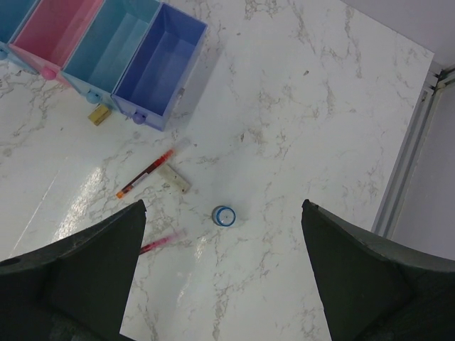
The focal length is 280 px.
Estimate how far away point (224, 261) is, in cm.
44.8
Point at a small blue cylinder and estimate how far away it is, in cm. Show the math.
Position in the image: (224, 215)
Opposite edges: (212, 216), (235, 216)
Span in the image = 235 - 212 = 23 px
True span ~ 3.5 cm
Distance from the camera = focal length * true span / span in the image = 280 * 3.5 / 23 = 42.6 cm
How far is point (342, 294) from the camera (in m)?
0.099
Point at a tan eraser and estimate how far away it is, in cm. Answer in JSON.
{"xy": [174, 177], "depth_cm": 44.3}
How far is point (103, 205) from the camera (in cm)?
43.3
